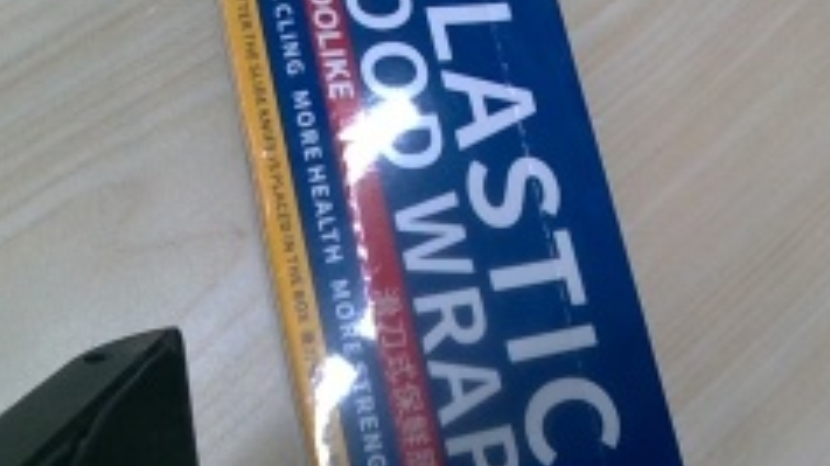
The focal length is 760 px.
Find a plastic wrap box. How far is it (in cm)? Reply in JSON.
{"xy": [481, 348], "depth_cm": 10.6}
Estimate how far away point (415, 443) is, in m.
0.10
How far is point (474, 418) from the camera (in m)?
0.10
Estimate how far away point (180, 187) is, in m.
0.15
